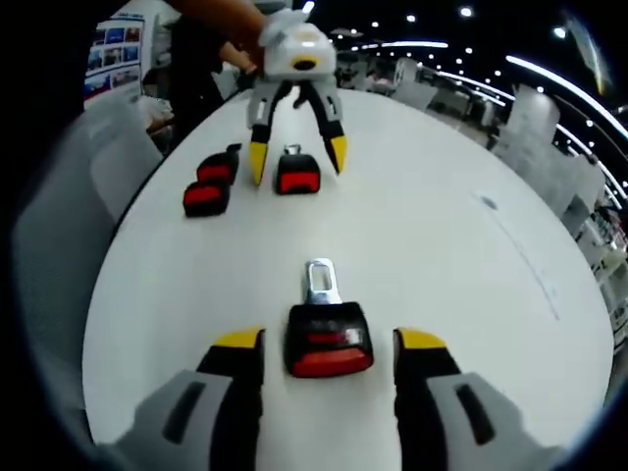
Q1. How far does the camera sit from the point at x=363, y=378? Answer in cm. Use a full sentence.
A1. Along the camera's viewing axis, the point at x=363, y=378 is 11.4 cm out.

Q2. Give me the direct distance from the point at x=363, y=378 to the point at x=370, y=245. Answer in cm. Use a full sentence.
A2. Measured in 3D, the distance from the point at x=363, y=378 to the point at x=370, y=245 is 12.1 cm.

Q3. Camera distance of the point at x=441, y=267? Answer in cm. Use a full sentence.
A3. The point at x=441, y=267 has a depth from the camera of 18.6 cm.

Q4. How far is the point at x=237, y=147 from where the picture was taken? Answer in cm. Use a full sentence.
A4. The point at x=237, y=147 lies at roughly 32.4 cm from the camera.

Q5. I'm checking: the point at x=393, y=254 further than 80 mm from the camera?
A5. yes

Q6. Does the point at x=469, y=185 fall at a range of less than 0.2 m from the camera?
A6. no

